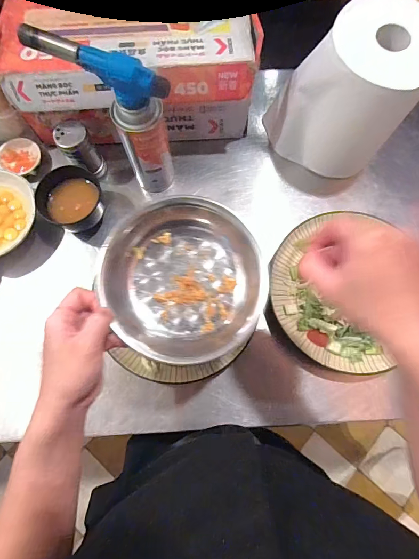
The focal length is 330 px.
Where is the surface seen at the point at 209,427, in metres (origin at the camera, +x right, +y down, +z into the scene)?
(0.000, 0.216, 0.485)

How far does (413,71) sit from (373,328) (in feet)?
1.093

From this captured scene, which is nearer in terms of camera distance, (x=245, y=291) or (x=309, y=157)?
(x=245, y=291)

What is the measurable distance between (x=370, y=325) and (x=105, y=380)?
1.204 ft

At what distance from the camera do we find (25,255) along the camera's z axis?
1.729 ft

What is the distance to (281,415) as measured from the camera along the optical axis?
19.31 inches

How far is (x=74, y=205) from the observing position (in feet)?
1.700

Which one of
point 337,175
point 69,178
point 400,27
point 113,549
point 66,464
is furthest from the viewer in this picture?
point 337,175

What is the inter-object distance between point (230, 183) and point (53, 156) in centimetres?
31.0

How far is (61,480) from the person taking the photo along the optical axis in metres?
0.306

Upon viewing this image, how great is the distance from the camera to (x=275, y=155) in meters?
0.588

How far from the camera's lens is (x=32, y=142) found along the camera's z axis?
1.858ft

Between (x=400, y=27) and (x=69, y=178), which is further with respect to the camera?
(x=69, y=178)

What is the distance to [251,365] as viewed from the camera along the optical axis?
0.503 metres

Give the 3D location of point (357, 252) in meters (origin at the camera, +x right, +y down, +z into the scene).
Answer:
(0.117, -0.021, 0.263)

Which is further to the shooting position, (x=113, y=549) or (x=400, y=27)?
(x=400, y=27)

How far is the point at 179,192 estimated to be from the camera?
0.566m

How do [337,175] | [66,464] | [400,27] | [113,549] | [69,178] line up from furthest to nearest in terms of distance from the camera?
[337,175]
[69,178]
[400,27]
[66,464]
[113,549]

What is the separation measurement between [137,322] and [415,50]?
462 millimetres

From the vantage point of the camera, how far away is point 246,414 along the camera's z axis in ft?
1.600

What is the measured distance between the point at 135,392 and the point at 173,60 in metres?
0.467

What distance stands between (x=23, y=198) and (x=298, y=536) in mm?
558

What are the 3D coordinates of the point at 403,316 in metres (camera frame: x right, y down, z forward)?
(0.149, 0.028, 0.255)
